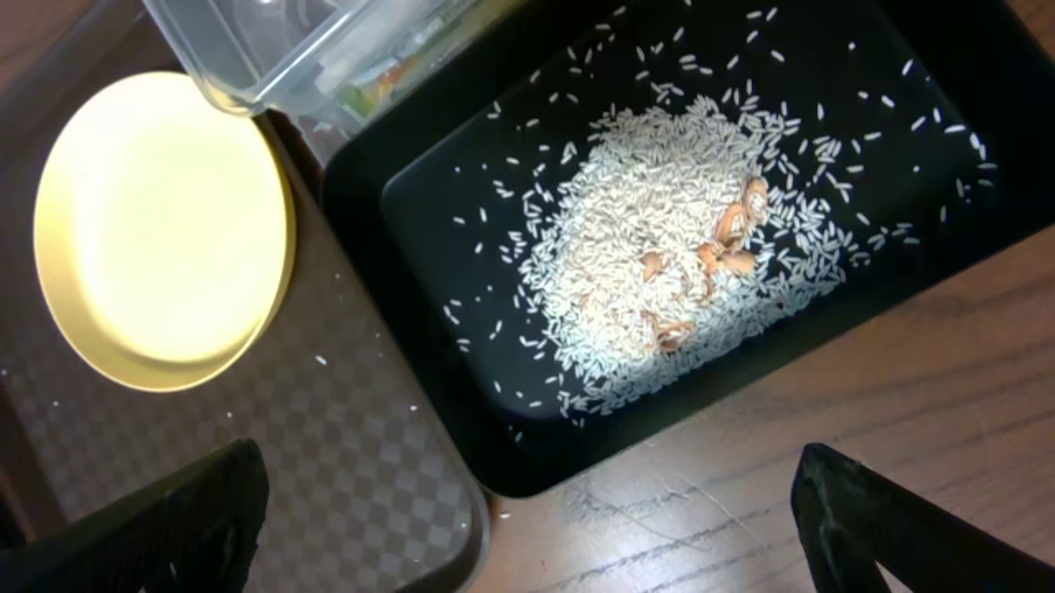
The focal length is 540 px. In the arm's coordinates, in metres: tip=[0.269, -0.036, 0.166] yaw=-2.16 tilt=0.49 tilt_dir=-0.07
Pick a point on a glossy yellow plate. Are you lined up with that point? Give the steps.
Glossy yellow plate: pixel (162, 224)
Where the gripper would land: (614, 364)
Offset right in the picture ≈ -0.276 m
Offset up in the picture ≈ 0.074 m
Picture right, in the arm's axes = (cos(yaw), sin(yaw)) = (cos(-2.16), sin(-2.16)) = (-0.556, -0.831)
Picture up, in the arm's axes = (-sin(yaw), cos(yaw)) = (0.831, -0.556)
Move = offset right × picture right + offset up × picture up = -0.276 × (-0.556, -0.831) + 0.074 × (0.831, -0.556) = (0.215, 0.188) m
Target = tip + move = (0.269, -0.036) + (0.215, 0.188) = (0.484, 0.152) m
Length of the move = √(0.215² + 0.188²) = 0.286 m
Lined up (within 0.02 m)? 0.286 ≥ 0.02, so no
